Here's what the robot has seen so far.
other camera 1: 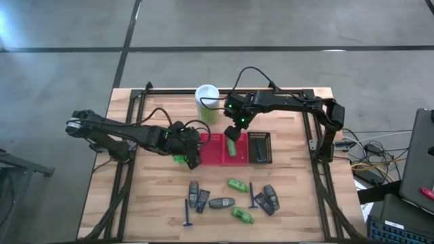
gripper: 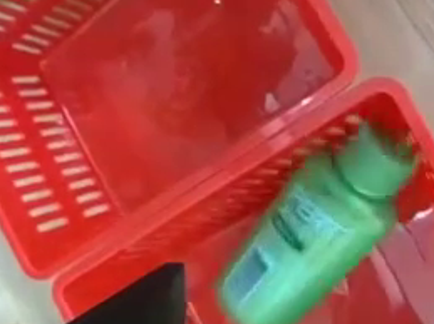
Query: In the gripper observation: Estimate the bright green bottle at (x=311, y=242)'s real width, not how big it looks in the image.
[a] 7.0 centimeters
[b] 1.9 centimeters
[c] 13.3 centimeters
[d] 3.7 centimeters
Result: [d]
